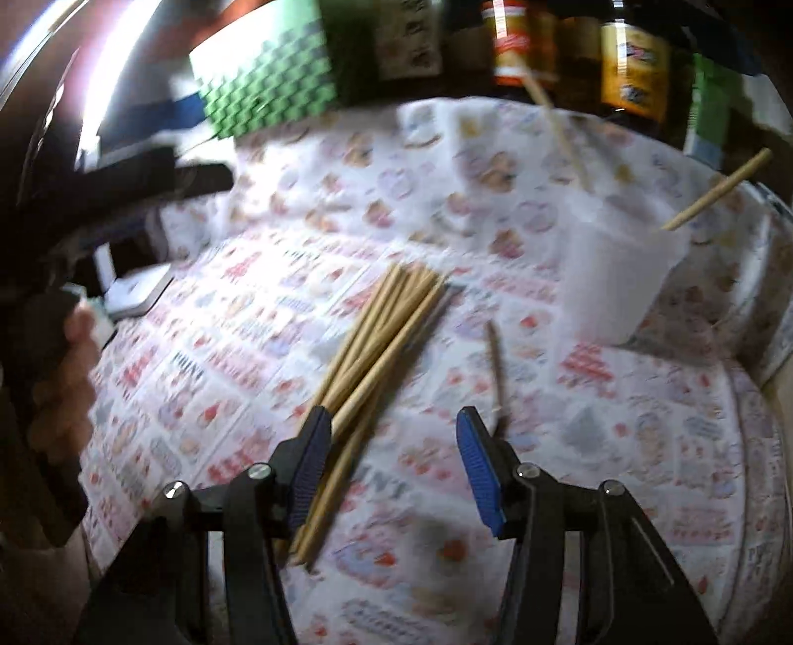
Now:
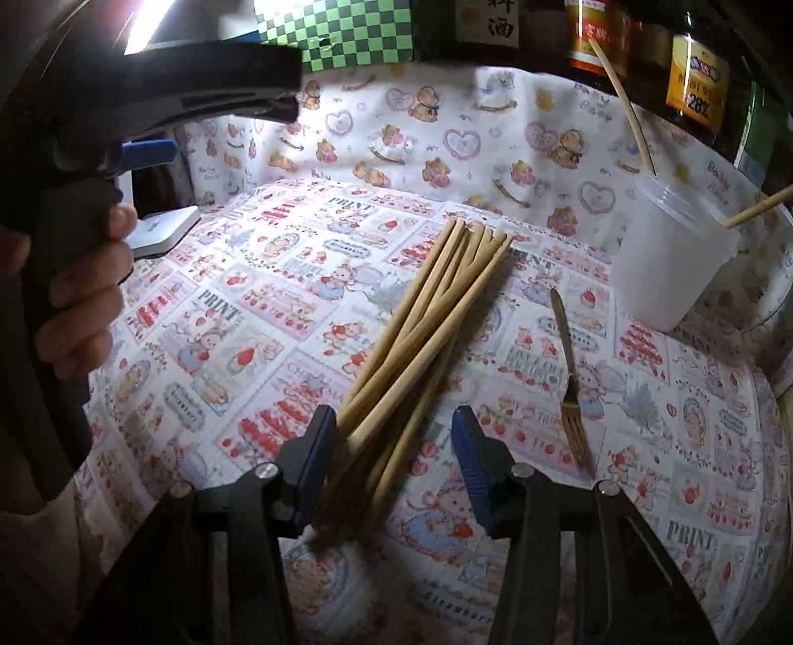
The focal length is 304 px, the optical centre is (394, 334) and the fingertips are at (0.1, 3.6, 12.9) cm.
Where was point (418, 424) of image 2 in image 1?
[347, 467]
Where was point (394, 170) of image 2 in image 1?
[341, 216]
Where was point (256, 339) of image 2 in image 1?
[219, 396]
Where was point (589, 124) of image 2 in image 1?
[518, 143]
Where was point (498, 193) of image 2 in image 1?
[439, 227]
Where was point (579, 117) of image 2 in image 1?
[507, 138]
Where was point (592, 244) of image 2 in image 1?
[539, 263]
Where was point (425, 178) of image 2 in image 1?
[369, 221]
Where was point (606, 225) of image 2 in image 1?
[551, 241]
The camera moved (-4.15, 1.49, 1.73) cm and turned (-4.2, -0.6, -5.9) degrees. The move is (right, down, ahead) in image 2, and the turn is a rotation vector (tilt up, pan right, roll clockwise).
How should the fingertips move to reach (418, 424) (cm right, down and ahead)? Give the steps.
Same point in image 1: (347, 467)
Lens distortion: too large to triangulate
Estimated depth ≈ 13.8 cm
Right of the camera ≈ 1.2 cm
Down from the camera ≈ 4.2 cm
From the fingertips = (right, down, depth) - fingertips = (1.2, 4.2, 13.8) - (0.1, 3.6, 12.9) = (1.1, 0.6, 0.9) cm
Is that point where the fingertips would close? maybe
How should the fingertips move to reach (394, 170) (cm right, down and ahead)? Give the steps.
Same point in image 1: (341, 216)
Lens distortion: too large to triangulate
Estimated depth ≈ 29.0 cm
Right of the camera ≈ 0.1 cm
Down from the camera ≈ -17.4 cm
From the fingertips = (right, down, depth) - fingertips = (0.1, -17.4, 29.0) - (0.1, 3.6, 12.9) = (0.0, -21.0, 16.1) cm
Is that point where the fingertips would close? no
